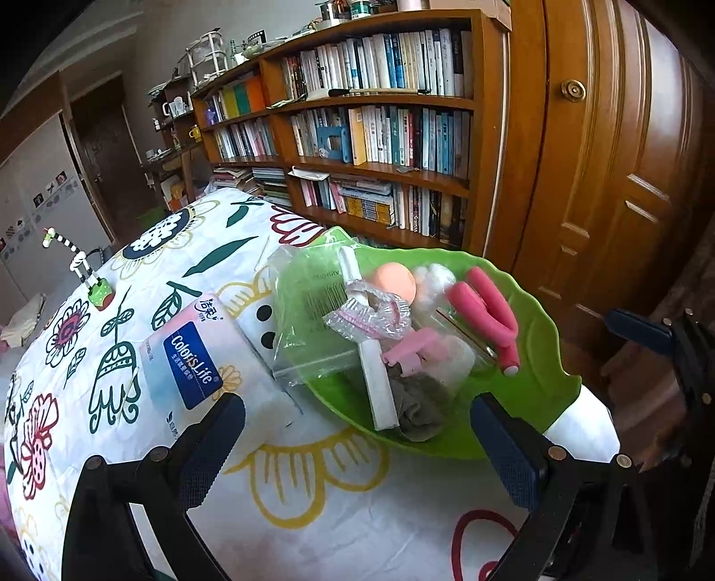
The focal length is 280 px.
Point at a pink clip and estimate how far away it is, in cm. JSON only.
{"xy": [409, 351], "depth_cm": 15.4}
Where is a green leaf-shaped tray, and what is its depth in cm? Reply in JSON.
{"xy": [541, 385], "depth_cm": 16.1}
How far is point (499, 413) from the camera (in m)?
0.089
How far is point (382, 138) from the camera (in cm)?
76.2
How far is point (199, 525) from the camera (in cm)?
13.0
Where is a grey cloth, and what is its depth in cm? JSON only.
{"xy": [418, 405], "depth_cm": 14.9}
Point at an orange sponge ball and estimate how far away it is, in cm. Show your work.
Pixel: (397, 279)
Edges: (376, 269), (416, 290)
Span in the image = sqrt((416 - 376)^2 + (290 - 269)^2) = 45 px
Actual span: about 3.5 cm
Depth = focal length * actual span / span in the image = 280 * 3.5 / 45 = 21.8 cm
